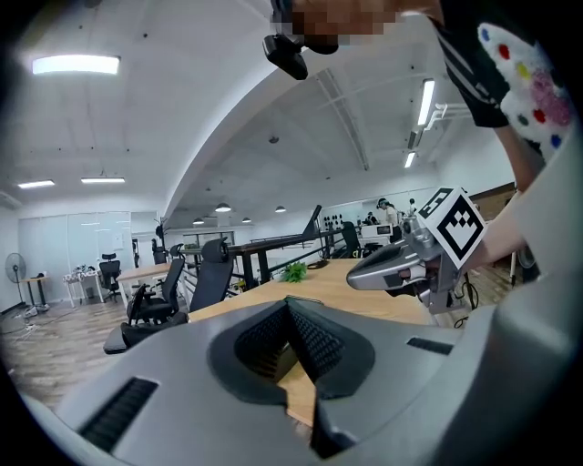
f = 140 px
Input: Let me check the distance from the surface at (311, 268) to the surface at (386, 236).
Output: 2.37 m.
Input: If I'm looking through this camera, how far away is the surface at (265, 175)?
Output: 5.02 m.
Input: With the surface at (201, 162) as zero, what's the depth of the surface at (313, 128)?
Output: 1.42 m.
